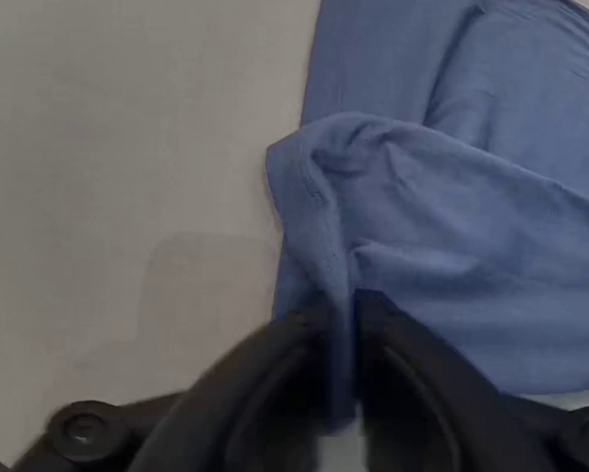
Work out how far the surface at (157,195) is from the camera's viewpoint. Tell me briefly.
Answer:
14.6 cm, roughly.
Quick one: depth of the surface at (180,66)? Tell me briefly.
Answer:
I'd say 16.9 cm.
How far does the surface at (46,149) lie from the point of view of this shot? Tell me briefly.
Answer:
The camera is 14.6 cm from the surface at (46,149).
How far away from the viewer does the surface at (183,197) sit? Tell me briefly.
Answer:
The camera is 14.7 cm from the surface at (183,197).
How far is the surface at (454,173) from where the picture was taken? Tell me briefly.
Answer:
That's 14.9 cm.
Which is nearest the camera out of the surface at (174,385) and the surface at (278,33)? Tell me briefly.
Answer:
The nearer one is the surface at (174,385).
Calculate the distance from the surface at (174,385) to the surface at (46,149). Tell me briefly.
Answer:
12.5 cm or so.
